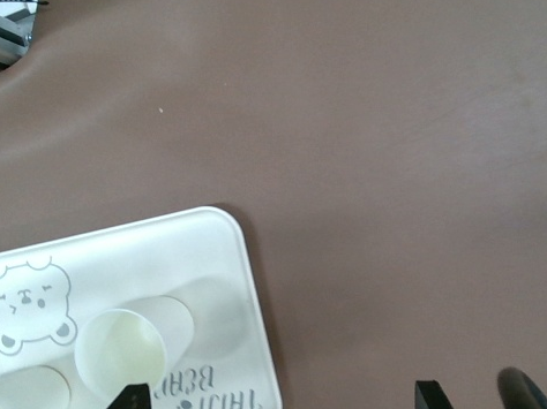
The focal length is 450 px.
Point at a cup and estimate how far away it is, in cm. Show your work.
Position in the image: (133, 342)
Edges: (76, 366), (193, 327)
Apparent span = sqrt((193 - 76)^2 + (366 - 327)^2) = 123 px
Real span: about 9.9 cm
Distance from the camera = focal length * real span / apparent span = 450 * 9.9 / 123 = 36.2 cm
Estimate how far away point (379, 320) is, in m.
0.40
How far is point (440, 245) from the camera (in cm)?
38.6
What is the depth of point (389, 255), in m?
0.39
